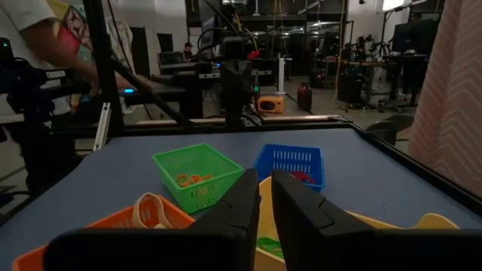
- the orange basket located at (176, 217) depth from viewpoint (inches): 11.8
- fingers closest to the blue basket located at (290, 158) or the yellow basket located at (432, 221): yellow basket
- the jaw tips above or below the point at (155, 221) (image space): above
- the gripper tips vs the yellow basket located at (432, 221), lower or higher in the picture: higher
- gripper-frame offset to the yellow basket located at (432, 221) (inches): right 6.9, down 4.2 and forward 3.8
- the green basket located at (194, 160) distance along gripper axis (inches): 13.8
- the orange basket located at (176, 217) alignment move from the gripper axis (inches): left 3.6 and down 5.6
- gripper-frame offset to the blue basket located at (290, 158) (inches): right 3.3, down 6.2 and forward 13.7
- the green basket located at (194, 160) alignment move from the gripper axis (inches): left 4.3 and down 6.5
